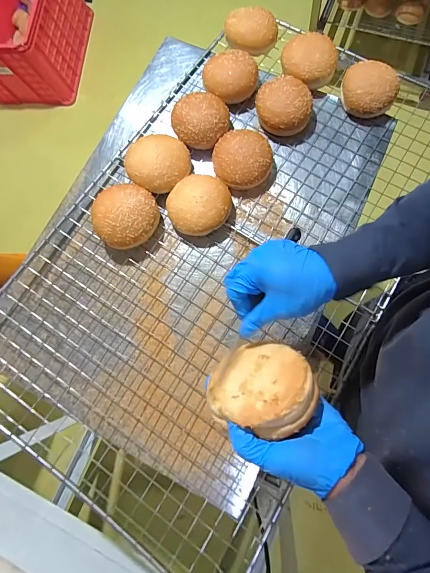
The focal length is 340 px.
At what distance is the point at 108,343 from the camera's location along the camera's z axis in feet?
1.932

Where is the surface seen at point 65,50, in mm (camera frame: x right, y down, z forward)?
(-694, -1104, 1497)

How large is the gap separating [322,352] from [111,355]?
12.97 inches

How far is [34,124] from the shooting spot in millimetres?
1796

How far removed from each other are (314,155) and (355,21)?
1.036 metres

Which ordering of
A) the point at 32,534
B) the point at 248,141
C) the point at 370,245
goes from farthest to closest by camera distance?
the point at 32,534
the point at 248,141
the point at 370,245

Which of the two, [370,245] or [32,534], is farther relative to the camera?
[32,534]

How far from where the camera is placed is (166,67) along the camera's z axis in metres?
0.649

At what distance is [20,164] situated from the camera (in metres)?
1.975

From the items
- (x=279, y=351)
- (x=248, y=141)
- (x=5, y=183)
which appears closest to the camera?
(x=279, y=351)

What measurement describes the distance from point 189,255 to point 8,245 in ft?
6.574

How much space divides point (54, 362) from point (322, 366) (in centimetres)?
42.6

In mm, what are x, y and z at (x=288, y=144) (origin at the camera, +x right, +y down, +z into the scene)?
(136, -265, 590)

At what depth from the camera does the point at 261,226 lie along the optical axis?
57.5 cm

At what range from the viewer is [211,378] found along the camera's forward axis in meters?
0.390

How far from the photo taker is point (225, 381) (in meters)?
0.379

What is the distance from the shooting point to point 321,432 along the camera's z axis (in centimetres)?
35.0

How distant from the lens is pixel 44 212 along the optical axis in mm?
2207

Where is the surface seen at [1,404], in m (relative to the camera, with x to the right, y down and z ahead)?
(-0.312, 0.165, 0.580)

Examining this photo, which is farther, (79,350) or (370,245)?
(79,350)

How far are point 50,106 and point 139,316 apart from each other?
1571mm

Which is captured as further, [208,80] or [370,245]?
[208,80]

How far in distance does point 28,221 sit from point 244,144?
2.031 meters
